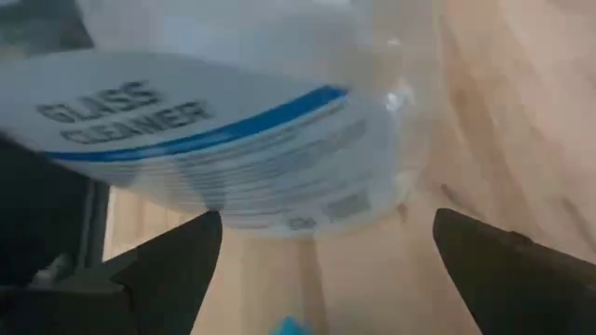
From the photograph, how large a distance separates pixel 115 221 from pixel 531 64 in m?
0.27

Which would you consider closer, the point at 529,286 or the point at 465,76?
the point at 529,286

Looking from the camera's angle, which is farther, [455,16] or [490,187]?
[455,16]

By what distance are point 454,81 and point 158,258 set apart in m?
0.17

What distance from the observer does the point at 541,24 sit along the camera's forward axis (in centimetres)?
16.5

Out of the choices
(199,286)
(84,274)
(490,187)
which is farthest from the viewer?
(490,187)

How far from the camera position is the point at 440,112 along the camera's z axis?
0.17 m

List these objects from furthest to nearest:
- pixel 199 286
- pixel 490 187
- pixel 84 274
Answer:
pixel 490 187
pixel 199 286
pixel 84 274

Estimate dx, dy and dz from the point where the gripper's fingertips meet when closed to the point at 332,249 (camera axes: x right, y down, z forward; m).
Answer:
(0.008, 0.023, 0.048)

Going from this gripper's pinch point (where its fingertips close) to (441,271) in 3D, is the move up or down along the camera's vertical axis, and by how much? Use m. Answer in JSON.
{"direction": "down", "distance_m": 0.029}

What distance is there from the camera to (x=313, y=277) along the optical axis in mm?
155

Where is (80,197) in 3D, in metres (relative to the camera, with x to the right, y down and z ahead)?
(-0.159, 0.021, 0.219)

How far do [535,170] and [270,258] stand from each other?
138 mm

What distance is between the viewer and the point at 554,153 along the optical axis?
0.14 meters

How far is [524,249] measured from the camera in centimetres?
7.3

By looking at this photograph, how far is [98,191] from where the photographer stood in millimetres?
218

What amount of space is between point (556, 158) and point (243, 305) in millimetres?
171

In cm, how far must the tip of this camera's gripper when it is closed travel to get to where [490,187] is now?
9.1

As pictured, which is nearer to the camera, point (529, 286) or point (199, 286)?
point (529, 286)

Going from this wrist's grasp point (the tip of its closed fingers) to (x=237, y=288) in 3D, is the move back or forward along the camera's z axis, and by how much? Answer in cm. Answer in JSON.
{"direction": "forward", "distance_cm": 5.5}

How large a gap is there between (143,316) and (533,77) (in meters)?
0.20

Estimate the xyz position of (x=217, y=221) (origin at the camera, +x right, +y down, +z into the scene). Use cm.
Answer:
(-2.7, 1.8, 10.1)

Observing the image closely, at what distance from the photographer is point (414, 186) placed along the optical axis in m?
0.16

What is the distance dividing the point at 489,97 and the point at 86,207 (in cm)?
26.9

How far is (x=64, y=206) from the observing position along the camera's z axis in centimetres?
21.9

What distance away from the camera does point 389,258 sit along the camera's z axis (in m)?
0.15

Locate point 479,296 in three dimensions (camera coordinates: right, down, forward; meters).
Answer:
(0.051, 0.036, 0.084)
